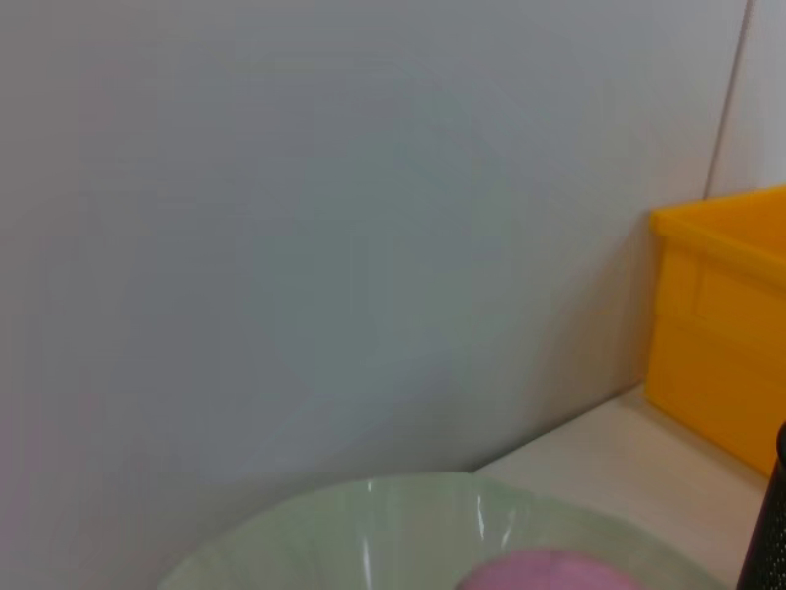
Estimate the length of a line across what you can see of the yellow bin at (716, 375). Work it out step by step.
Real size: about 13.2 cm
Edges: (715, 199), (715, 441)
Size in pixels = 441 - 199 = 242 px
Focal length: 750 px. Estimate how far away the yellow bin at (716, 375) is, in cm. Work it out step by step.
Depth = focal length * real size / size in pixels = 750 * 13.2 / 242 = 40.9 cm
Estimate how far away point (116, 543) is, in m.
0.272
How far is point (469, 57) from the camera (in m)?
0.286
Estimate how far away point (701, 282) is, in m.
0.384
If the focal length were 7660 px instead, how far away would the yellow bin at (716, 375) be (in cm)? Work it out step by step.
Depth = focal length * real size / size in pixels = 7660 * 13.2 / 242 = 417.8 cm
